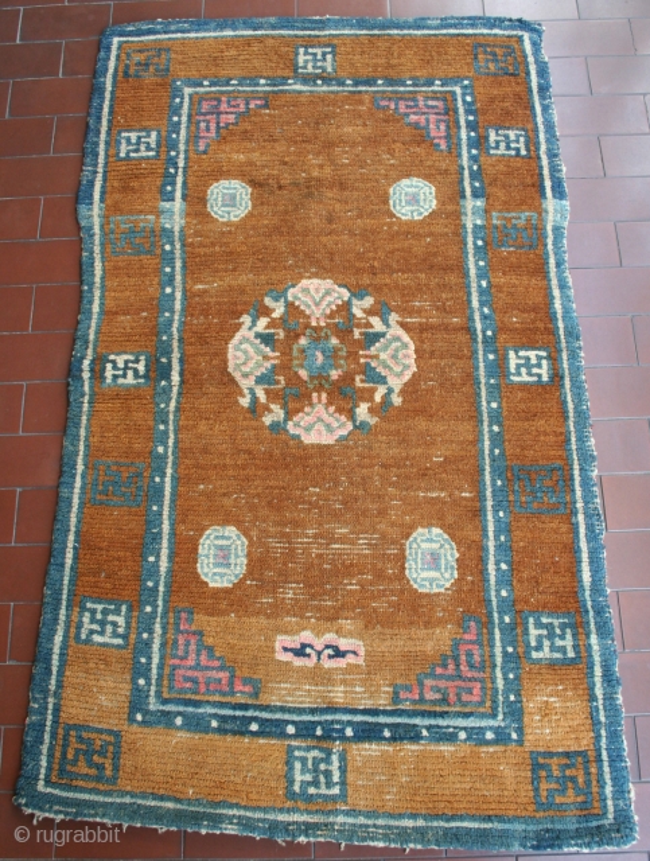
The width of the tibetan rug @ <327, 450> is eighty-four centimetres.
